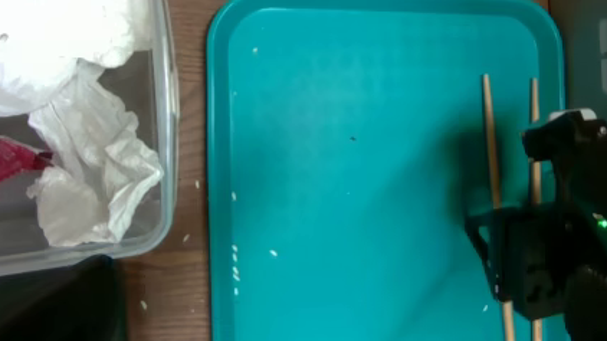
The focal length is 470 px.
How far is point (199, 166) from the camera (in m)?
0.351
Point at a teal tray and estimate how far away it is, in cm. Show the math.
Location: (345, 66)
Edges: (209, 180), (527, 180)
Size in the image = 527 - 209 = 318 px
Actual size ~ 27.2 cm
Distance from the camera = focal length * actual size / size in the image = 470 * 27.2 / 318 = 40.2 cm
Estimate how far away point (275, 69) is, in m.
0.365
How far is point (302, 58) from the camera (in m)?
0.371
